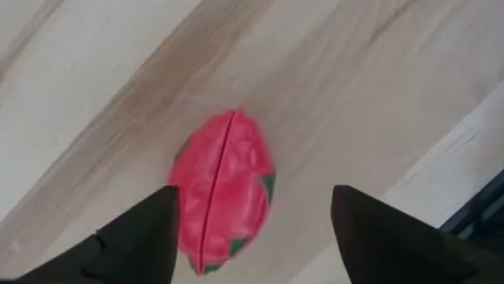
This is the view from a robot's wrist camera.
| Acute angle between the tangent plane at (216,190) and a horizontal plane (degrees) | 16 |
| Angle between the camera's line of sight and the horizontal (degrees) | 70 |
